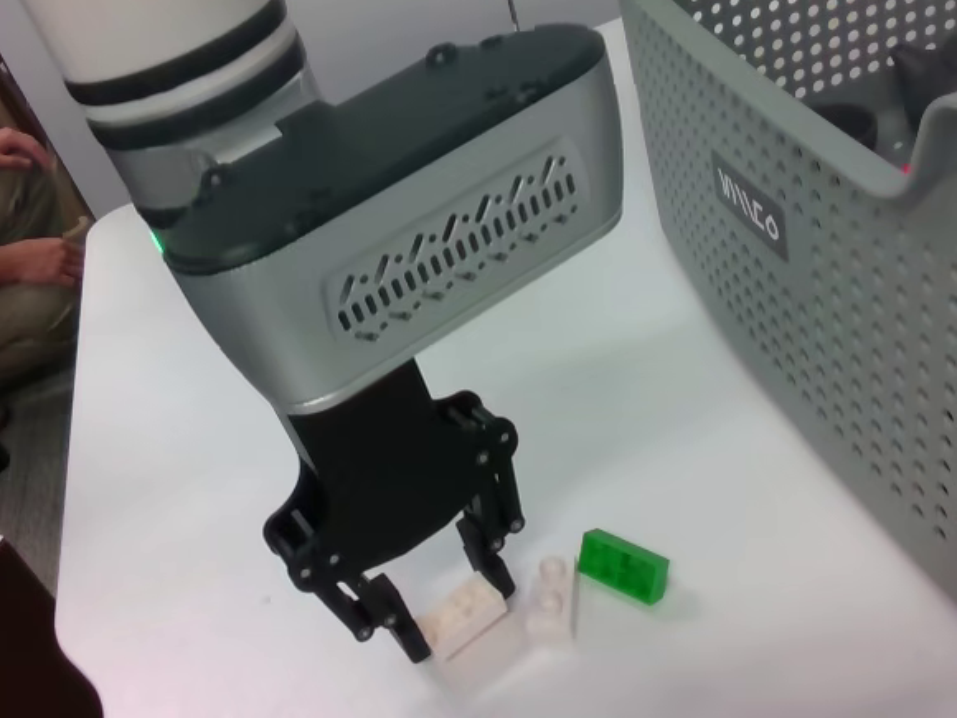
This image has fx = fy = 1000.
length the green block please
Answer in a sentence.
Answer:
The longest side of the green block is approximately 3.3 cm.
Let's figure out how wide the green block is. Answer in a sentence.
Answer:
A gripper closing on the green block needs an opening of about 1.7 cm.
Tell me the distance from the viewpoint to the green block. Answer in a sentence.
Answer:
Looking through the camera, the green block is about 36.9 cm away.
